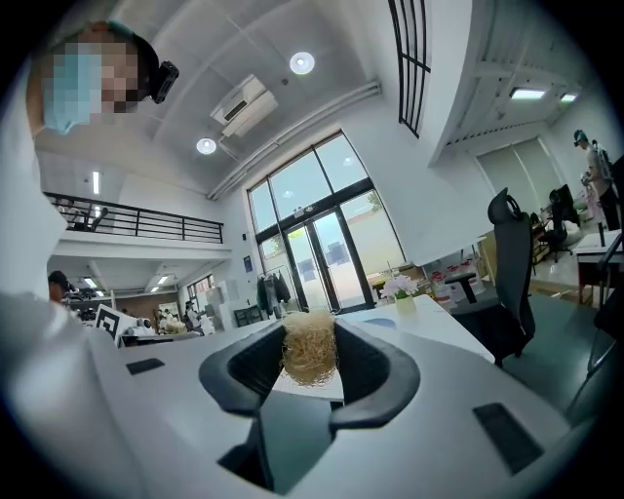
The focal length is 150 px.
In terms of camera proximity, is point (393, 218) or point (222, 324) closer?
point (393, 218)

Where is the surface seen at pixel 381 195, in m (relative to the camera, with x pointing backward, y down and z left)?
(-2.662, -1.017, -1.447)

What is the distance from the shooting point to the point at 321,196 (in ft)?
11.621

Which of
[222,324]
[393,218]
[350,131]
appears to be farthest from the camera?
[222,324]

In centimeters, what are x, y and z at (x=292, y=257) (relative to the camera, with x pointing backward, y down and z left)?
(-375.3, 29.4, 43.9)

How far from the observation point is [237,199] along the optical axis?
442.6 centimetres

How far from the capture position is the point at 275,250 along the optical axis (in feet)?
13.109

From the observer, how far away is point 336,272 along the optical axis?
326.2 cm

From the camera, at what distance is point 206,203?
430.6 cm

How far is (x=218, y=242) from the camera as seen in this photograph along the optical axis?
4360 mm

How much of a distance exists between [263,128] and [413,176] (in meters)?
4.423

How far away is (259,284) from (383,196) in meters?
3.461

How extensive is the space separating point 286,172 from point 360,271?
343.0 cm

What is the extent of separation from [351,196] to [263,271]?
3070 mm

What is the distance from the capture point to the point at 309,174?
12.265ft

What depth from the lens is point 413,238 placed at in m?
2.342

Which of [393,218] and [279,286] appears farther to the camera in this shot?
[279,286]

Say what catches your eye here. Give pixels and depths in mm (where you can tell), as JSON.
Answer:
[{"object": "sponge", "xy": [308, 359]}, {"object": "plate", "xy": [381, 321], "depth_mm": 615}]
